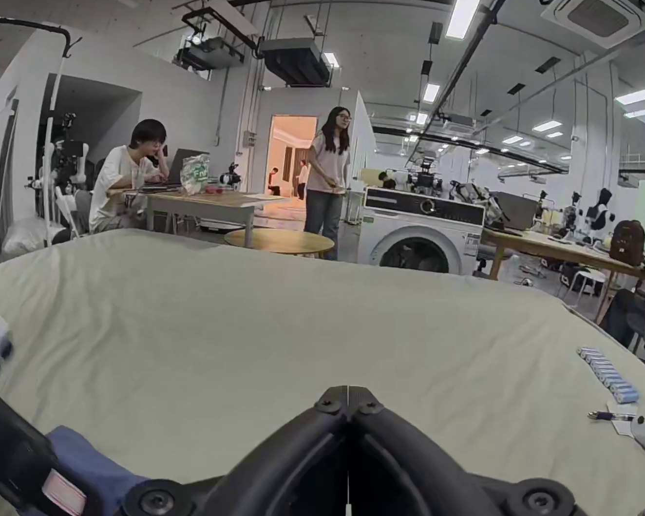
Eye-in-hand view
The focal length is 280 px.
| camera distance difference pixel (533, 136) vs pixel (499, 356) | 5.68 meters. |
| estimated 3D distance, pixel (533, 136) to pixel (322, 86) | 6.25 meters. |
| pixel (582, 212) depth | 3.28 meters. |
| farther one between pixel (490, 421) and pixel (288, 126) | Pixel (288, 126). |
